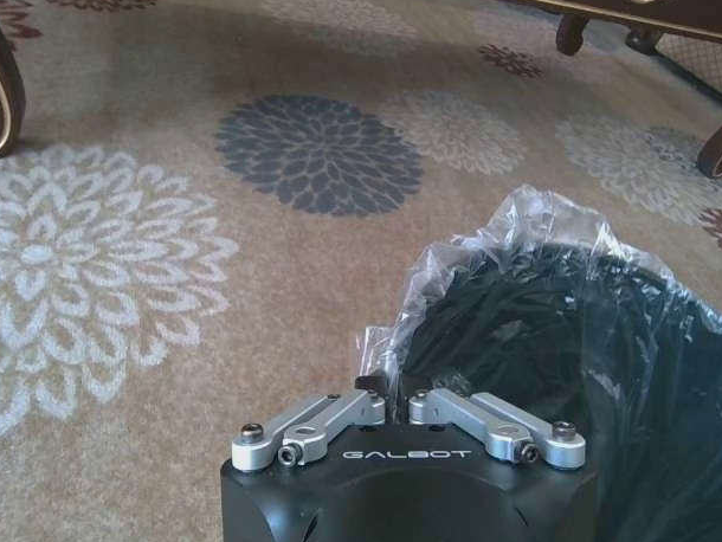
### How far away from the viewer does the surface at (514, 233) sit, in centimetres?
About 23.9 centimetres.

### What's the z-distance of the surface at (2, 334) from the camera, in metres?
About 0.472 metres.

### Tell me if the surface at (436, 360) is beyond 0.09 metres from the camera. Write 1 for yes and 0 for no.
1

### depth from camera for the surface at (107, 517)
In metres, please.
About 0.387 metres.

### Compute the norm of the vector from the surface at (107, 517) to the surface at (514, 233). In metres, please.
About 0.397 metres.

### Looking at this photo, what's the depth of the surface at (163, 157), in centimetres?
About 71.8 centimetres.

